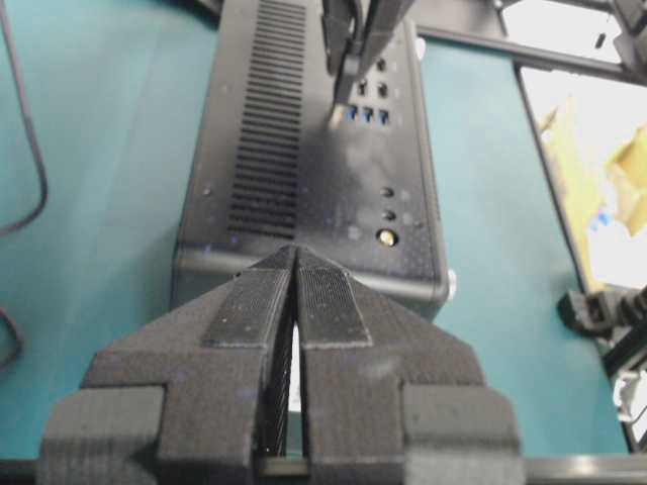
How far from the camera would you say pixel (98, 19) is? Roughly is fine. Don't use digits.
six hundred thirty-seven millimetres
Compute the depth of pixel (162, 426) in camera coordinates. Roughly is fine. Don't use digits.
seventy-four millimetres
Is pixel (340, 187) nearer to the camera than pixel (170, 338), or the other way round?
pixel (170, 338)
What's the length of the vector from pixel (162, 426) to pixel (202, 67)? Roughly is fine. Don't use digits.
five hundred ninety-one millimetres
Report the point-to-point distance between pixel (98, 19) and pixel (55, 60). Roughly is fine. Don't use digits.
seventy-six millimetres
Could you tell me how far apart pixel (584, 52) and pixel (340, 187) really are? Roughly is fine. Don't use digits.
six hundred thirty-five millimetres
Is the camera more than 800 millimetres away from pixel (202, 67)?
no
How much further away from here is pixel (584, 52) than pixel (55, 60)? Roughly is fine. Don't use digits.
two hundred fourteen millimetres
